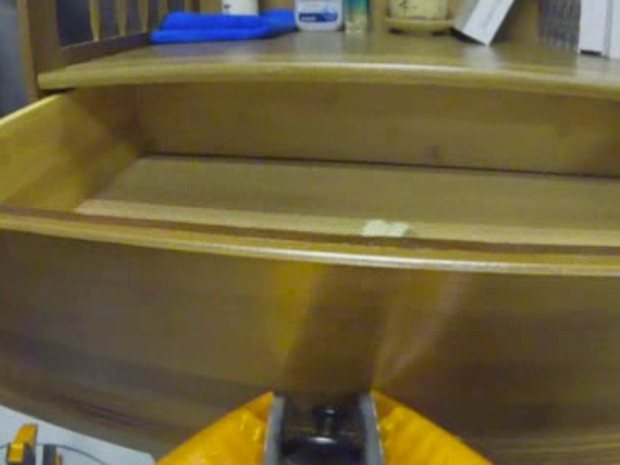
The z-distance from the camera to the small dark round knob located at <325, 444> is 5 in.
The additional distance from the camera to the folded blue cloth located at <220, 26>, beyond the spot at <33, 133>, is 7 in.
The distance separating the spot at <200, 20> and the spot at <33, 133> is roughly 10 in.
